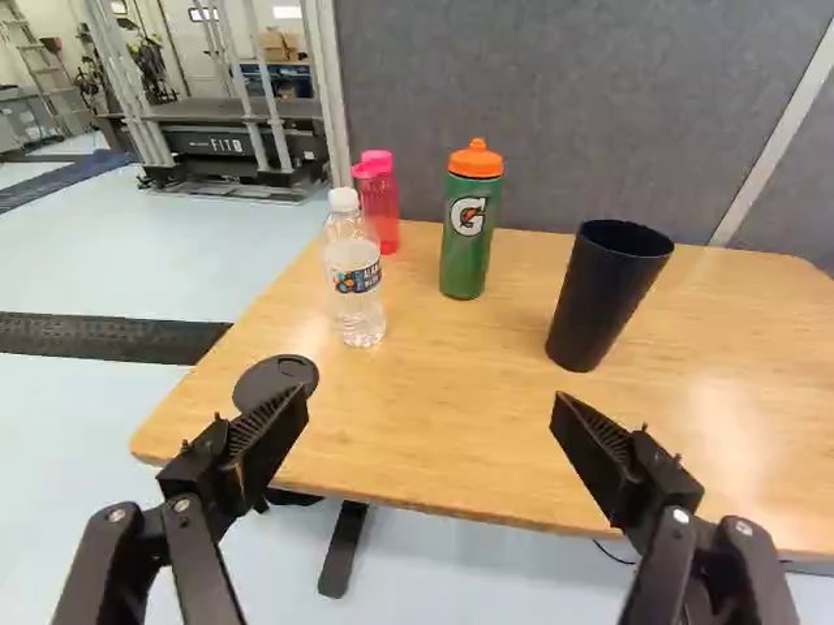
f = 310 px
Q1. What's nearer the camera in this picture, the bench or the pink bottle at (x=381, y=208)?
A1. the bench

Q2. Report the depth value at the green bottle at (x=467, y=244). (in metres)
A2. 0.429 m.

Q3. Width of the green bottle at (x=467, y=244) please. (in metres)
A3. I'd put it at 0.068 m.

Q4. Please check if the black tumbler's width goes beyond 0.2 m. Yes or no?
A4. no

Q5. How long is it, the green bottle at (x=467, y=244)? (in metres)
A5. 0.219 m end to end.

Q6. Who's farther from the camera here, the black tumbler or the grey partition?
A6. I think the grey partition.

